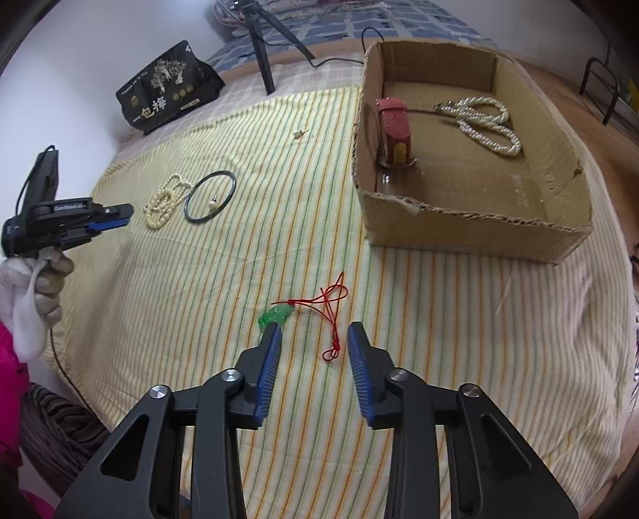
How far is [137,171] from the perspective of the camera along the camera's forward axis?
34.5 cm

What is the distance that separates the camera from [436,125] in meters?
0.20

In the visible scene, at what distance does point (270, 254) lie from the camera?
0.651ft

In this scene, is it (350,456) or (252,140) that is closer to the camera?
(350,456)

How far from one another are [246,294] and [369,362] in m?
0.13

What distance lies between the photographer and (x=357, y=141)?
13.8cm

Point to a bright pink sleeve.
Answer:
(9, 379)

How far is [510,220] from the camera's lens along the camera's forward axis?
0.09 meters

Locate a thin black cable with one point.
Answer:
[68,379]

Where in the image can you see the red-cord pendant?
[279,313]

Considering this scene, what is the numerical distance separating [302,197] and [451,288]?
0.463ft

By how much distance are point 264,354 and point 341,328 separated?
0.272ft

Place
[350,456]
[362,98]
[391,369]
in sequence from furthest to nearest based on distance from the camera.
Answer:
[362,98], [350,456], [391,369]

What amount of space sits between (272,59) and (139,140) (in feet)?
1.19

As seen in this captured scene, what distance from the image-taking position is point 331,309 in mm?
168

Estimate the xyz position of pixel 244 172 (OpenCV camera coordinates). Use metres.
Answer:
(-0.076, -0.101, 0.247)

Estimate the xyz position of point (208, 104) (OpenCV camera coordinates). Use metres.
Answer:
(-0.205, -0.312, 0.369)

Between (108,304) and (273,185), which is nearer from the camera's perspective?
(273,185)

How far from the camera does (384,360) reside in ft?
0.28

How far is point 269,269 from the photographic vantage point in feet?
0.64
